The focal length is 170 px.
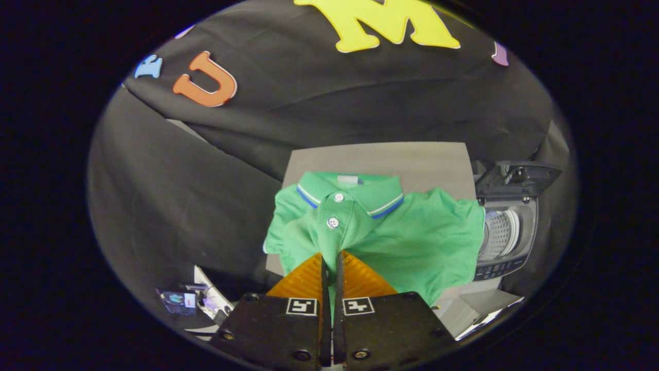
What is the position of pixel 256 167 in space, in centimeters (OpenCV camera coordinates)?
(-50.6, -15.2, 98.4)

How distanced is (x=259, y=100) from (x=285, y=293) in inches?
25.73

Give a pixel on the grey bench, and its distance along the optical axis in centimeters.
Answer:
(381, 157), 28.4 centimeters

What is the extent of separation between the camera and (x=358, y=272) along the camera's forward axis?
10.4cm

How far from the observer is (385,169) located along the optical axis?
27.2cm

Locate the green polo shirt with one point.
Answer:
(391, 237)

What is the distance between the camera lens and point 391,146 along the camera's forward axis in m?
0.285

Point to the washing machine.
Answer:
(507, 232)

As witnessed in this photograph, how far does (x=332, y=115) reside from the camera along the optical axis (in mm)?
598

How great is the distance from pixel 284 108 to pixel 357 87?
0.959ft

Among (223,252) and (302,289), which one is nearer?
(302,289)

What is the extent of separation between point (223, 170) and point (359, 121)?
0.726 m

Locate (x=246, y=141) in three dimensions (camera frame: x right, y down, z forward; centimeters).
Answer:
(-45.3, -27.3, 73.7)

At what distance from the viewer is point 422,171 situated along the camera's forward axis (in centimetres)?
24.6

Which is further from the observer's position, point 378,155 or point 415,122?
point 415,122

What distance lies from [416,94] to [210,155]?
0.954 metres

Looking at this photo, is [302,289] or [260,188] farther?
[260,188]

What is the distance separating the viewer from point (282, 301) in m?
0.061

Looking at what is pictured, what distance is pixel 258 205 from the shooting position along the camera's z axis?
3.161ft

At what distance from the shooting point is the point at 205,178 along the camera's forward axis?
0.640 meters
